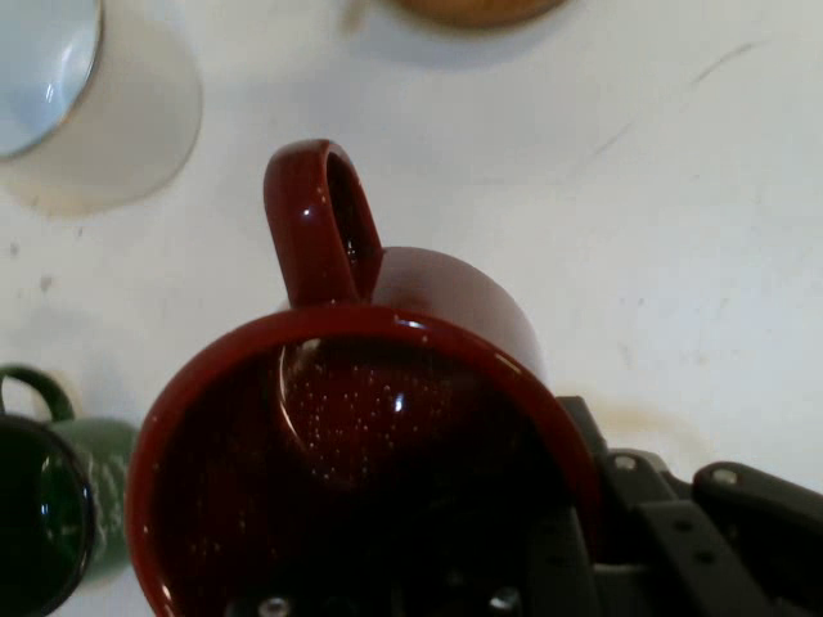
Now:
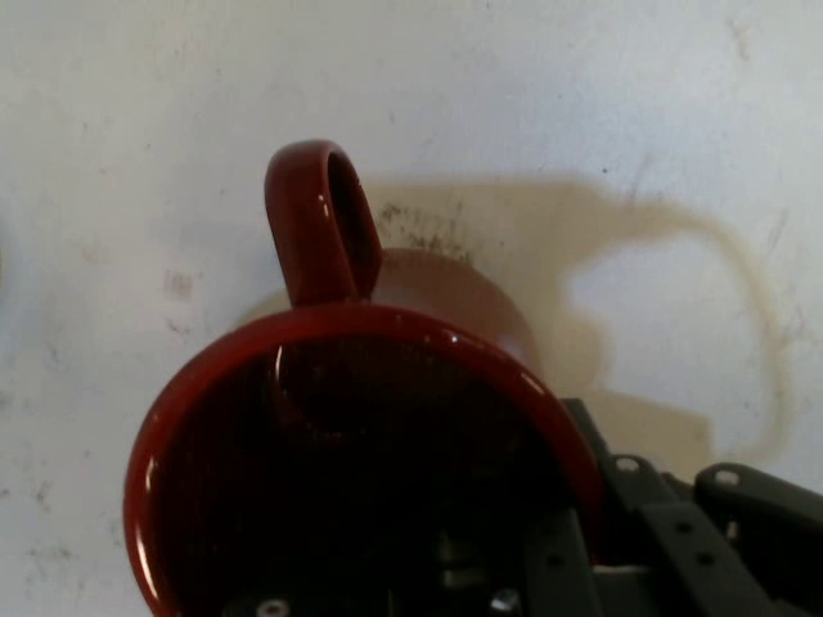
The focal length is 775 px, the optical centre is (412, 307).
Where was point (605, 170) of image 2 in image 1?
hidden
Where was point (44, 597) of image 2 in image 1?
out of view
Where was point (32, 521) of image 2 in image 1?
out of view
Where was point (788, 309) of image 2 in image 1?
hidden
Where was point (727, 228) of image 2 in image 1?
hidden
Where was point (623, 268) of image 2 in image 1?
hidden
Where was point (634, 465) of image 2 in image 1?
on the gripper
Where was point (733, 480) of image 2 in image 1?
on the gripper
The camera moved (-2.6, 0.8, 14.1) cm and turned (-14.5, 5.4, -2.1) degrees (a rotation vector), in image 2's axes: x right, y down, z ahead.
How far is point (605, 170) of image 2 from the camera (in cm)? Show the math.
In image 1: hidden, so can't triangulate
Depth by eye ≈ 22.4 cm
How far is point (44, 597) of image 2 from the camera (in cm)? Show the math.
In image 1: out of view, so can't triangulate
Depth by eye ≈ 26.7 cm
